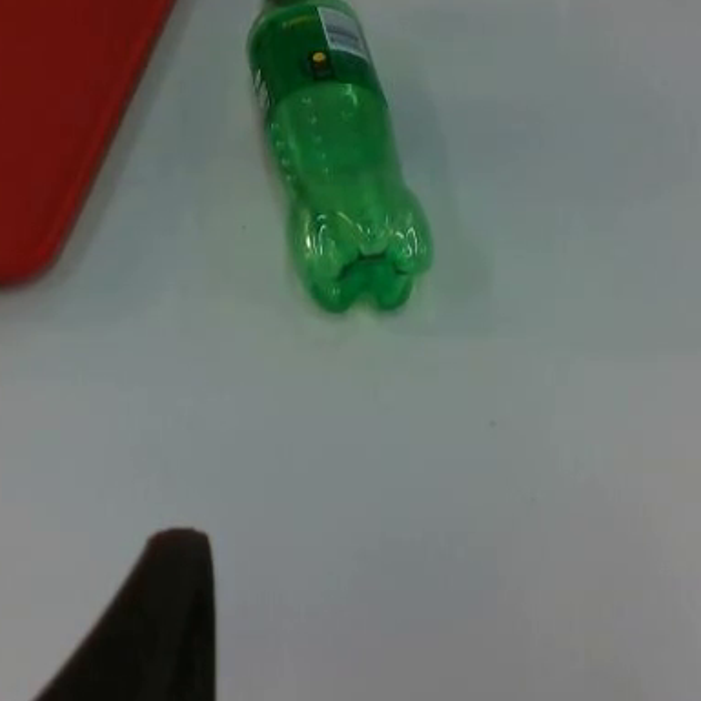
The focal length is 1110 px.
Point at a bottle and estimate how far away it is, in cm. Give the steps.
Location: (359, 232)
Endpoints: (271, 146), (387, 108)
Apparent span = √((387 - 271)² + (146 - 108)²) = 122 px
Real span ≈ 5.6 cm
Distance from the camera = focal length × real span / apparent span = 1110 × 5.6 / 122 = 51.0 cm
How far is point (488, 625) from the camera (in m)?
0.401
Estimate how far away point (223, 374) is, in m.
0.476
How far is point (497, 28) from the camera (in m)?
0.623
